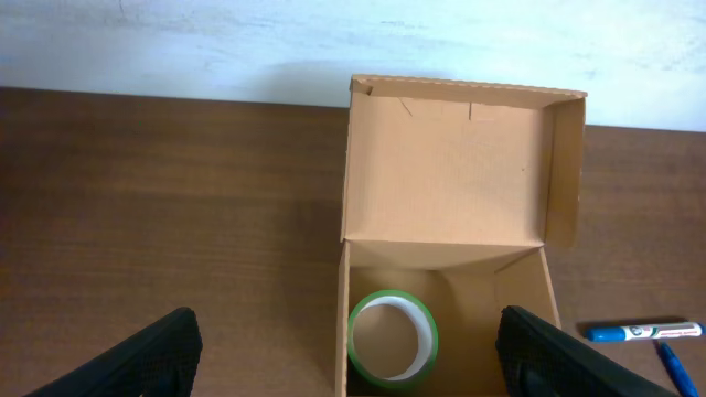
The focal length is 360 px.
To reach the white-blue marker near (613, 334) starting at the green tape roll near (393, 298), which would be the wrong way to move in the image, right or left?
left
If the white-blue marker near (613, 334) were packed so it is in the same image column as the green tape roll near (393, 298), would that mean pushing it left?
yes
